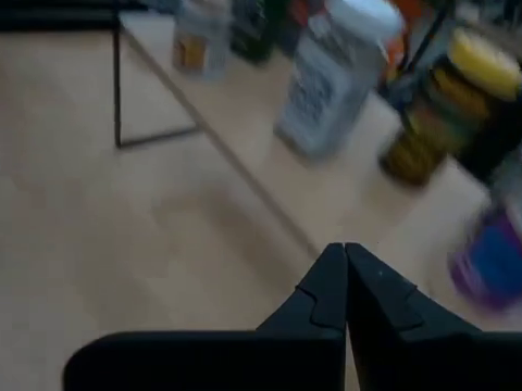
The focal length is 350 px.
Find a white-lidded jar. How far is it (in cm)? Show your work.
Position in the image: (340, 63)
Edge pixels: (295, 54), (370, 89)
Apparent size = √((370 − 295)² + (89 − 54)²) = 83 px
True size ≈ 5.4 cm
Distance = focal length × true size / apparent size = 350 × 5.4 / 83 = 22.8 cm
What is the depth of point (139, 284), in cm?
30.3
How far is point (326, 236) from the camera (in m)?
0.224
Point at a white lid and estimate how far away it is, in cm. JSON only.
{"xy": [371, 17], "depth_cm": 20.0}
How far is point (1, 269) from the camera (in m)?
0.272
